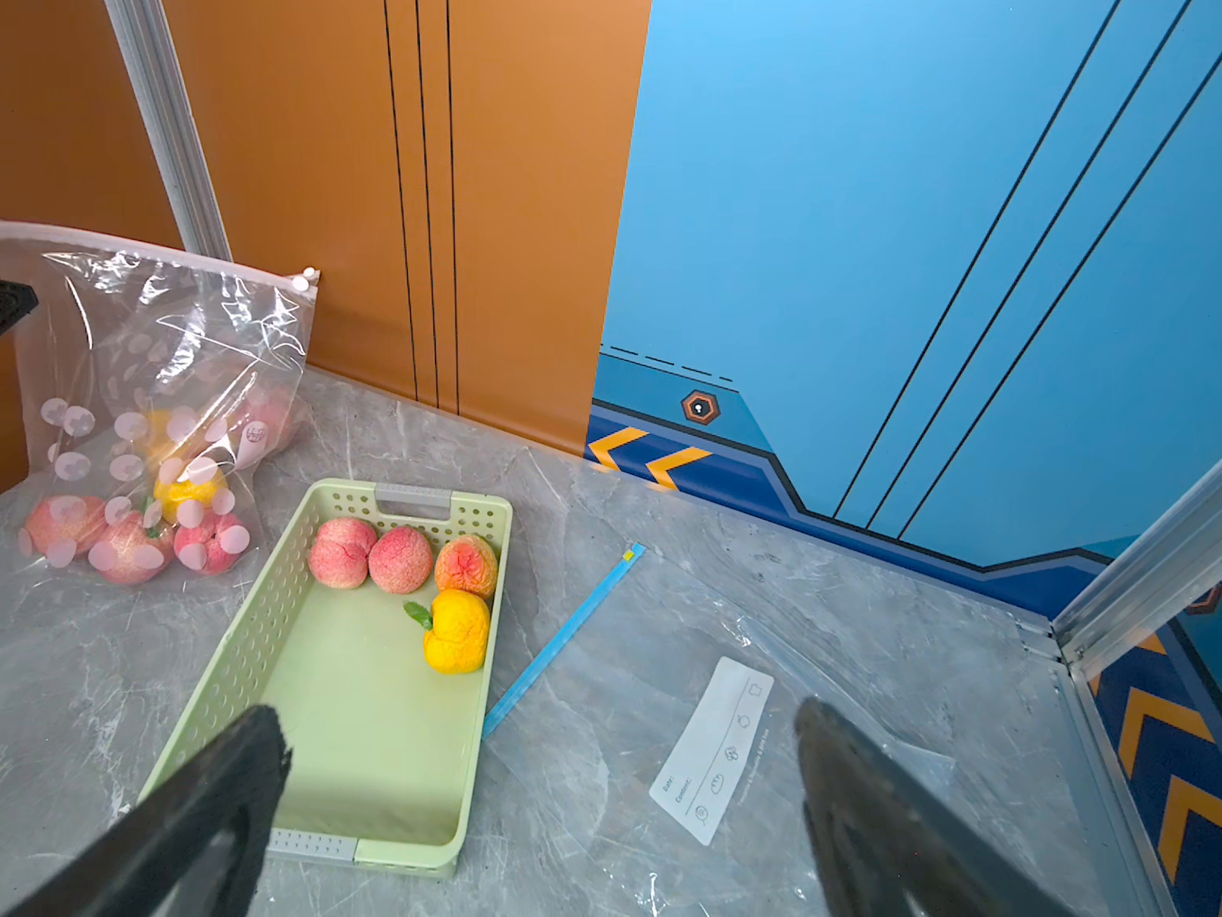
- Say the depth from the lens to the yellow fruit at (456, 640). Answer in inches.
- Its depth is about 18.5 in.
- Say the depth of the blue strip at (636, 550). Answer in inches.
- Its depth is about 24.5 in.
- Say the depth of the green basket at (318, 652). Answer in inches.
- Its depth is about 19.9 in.
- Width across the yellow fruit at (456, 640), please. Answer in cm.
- About 5.1 cm.
